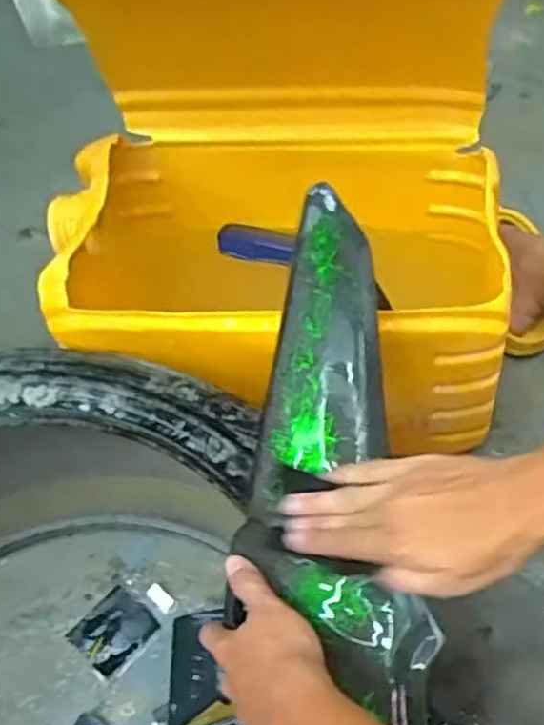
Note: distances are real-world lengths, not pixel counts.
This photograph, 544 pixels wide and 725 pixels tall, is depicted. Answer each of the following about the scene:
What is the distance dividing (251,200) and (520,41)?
2.075 ft

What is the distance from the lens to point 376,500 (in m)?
0.443

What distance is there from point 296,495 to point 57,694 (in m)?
0.371

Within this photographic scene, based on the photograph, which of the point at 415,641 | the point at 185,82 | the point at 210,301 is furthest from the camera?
the point at 210,301

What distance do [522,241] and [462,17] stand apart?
9.85 inches

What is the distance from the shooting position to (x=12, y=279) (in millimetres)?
1023

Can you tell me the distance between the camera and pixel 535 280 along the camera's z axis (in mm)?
802

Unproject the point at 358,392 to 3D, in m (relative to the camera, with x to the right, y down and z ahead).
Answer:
(0.060, 0.023, 0.493)

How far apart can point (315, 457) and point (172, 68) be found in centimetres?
40.6

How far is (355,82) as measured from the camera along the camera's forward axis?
2.357ft

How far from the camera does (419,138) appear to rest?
740mm

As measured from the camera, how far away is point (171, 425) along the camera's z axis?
571mm

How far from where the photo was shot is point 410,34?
67.9 cm

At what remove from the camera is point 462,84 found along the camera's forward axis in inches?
27.54

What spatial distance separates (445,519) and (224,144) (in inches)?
19.35

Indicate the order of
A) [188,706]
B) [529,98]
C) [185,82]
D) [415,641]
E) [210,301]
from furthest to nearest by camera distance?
[529,98] > [210,301] > [185,82] > [188,706] > [415,641]

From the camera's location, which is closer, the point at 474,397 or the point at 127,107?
the point at 474,397

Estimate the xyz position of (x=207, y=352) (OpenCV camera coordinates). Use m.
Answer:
(-0.050, -0.001, 0.643)

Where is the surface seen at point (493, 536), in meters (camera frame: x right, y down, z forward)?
(0.125, 0.098, 0.384)

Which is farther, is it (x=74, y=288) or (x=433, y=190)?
(x=433, y=190)

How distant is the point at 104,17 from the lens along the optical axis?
27.51 inches

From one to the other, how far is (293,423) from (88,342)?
0.773 feet

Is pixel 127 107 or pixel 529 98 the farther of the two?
pixel 529 98
